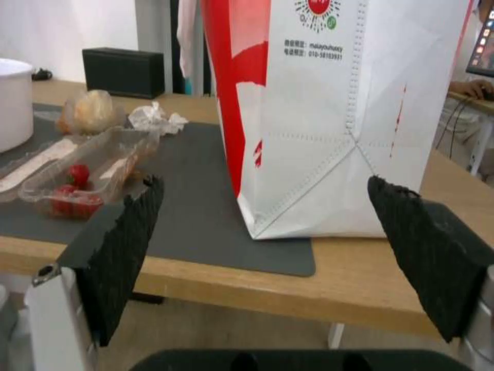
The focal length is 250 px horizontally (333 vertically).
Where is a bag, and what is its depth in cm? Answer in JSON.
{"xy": [332, 86], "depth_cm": 24.9}
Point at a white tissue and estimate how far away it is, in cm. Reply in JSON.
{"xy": [146, 117], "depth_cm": 48.3}
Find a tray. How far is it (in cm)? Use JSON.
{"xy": [110, 155], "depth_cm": 41.2}
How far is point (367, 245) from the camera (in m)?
0.315
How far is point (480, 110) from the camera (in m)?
1.192
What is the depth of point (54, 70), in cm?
88.7
